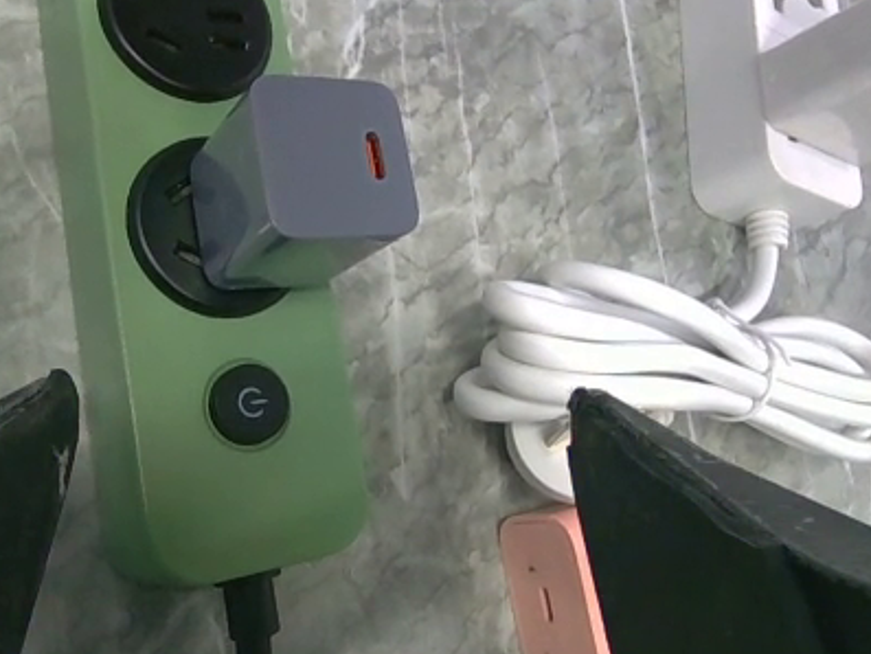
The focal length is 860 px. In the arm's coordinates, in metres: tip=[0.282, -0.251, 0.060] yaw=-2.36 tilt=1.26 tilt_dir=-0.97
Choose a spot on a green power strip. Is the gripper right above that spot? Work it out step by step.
Green power strip: pixel (198, 510)
Going straight down, the gripper lands at: (279, 419)
Offset right in the image ~ -0.013 m
Offset up in the image ~ -0.018 m
Image right, in the arm's axes = (cos(yaw), sin(yaw)) = (cos(-2.36), sin(-2.36)) = (-0.710, -0.704)
Image up, in the arm's axes = (-sin(yaw), cos(yaw)) = (0.704, -0.710)
Move = offset right * image right + offset up * image up = -0.013 * (-0.710, -0.704) + (-0.018) * (0.704, -0.710) = (-0.003, 0.022) m
Goal = tip + move = (0.282, -0.251) + (-0.003, 0.022) = (0.279, -0.229) m
Length of the move = sqrt((-0.003)**2 + 0.022**2) = 0.022 m
Lined up (within 0.02 m)? 0.022 >= 0.02, so no
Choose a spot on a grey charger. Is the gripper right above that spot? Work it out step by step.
Grey charger: pixel (301, 181)
Going straight down, the gripper lands at: (279, 419)
Offset right in the image ~ -0.014 m, after correcting for the viewing angle (in raw pixels, the point is right of the landing spot)
Offset up in the image ~ 0.031 m
Image right, in the arm's axes = (cos(yaw), sin(yaw)) = (cos(-2.36), sin(-2.36)) = (-0.710, -0.704)
Image up, in the arm's axes = (-sin(yaw), cos(yaw)) = (0.704, -0.710)
Move = offset right * image right + offset up * image up = -0.014 * (-0.710, -0.704) + 0.031 * (0.704, -0.710) = (0.032, -0.012) m
Goal = tip + move = (0.282, -0.251) + (0.032, -0.012) = (0.314, -0.263) m
Length of the move = sqrt(0.032**2 + (-0.012)**2) = 0.034 m
Lined up (within 0.02 m)? 0.034 >= 0.02, so no
